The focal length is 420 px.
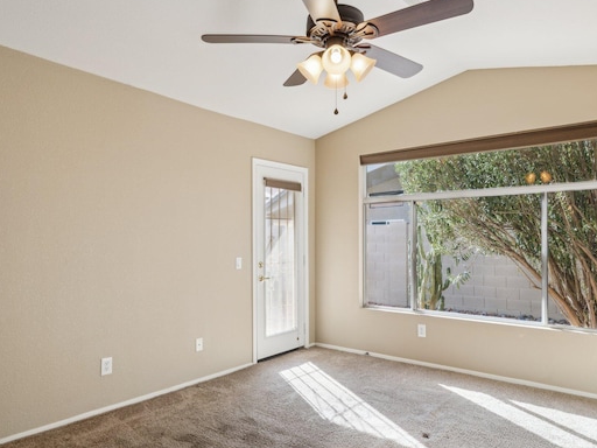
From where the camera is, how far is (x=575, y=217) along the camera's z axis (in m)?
3.55

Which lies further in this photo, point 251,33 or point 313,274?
point 313,274

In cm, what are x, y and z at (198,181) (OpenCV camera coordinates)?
(-91, -39, 390)

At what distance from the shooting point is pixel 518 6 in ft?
8.53

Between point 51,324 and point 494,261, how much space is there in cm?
371

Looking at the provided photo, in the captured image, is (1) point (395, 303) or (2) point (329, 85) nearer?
(2) point (329, 85)

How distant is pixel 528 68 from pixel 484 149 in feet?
2.52

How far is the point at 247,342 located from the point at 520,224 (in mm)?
2860

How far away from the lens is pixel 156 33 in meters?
2.80

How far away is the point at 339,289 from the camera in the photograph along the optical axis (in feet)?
16.1

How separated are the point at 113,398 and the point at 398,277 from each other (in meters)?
2.95

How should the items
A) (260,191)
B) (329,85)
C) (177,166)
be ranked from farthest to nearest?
(260,191)
(177,166)
(329,85)

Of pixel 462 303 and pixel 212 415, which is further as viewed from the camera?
pixel 462 303

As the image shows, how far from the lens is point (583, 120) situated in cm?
341

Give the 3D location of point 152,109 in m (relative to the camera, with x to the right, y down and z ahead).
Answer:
(-1.21, -0.95, 3.56)

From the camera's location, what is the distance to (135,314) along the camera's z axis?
339 cm

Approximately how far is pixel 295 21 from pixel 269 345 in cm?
316

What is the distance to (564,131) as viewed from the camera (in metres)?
3.55

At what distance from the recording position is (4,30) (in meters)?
2.62

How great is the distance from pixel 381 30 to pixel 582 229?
2709 millimetres

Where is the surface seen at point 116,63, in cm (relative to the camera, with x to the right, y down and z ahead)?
(-131, -115, 310)

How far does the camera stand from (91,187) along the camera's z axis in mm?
3163

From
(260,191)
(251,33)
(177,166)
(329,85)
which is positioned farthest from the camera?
(260,191)
